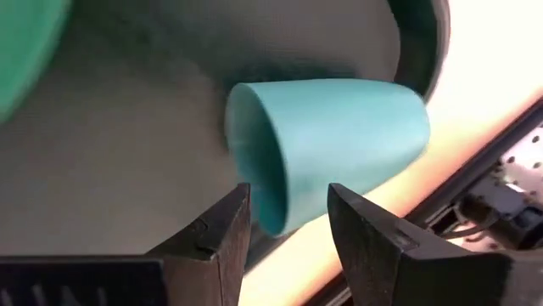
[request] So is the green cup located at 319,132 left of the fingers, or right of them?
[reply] Right
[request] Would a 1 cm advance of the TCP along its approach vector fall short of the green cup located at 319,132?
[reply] Yes
